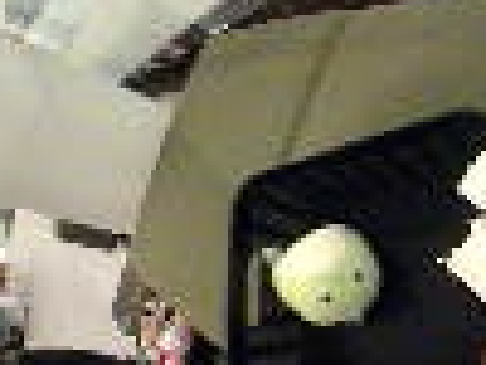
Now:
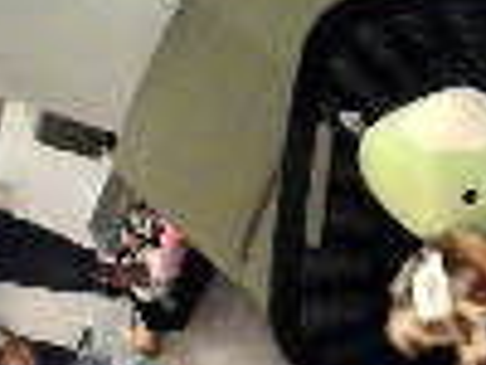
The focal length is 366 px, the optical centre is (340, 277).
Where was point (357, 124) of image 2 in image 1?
[273, 254]
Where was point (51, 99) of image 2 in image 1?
[70, 211]
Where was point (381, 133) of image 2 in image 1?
[282, 261]
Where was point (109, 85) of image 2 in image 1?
[115, 197]
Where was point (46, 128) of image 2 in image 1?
[63, 227]
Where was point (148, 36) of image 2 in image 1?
[145, 153]
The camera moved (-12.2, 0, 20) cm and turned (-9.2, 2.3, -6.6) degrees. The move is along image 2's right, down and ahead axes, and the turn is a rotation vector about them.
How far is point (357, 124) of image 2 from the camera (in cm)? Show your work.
In image 1: (273, 254)
Lens distortion: too large to triangulate
Depth: about 33.1 cm
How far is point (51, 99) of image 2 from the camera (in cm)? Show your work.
In image 1: (70, 211)
Lens distortion: too large to triangulate
Depth: about 82.5 cm
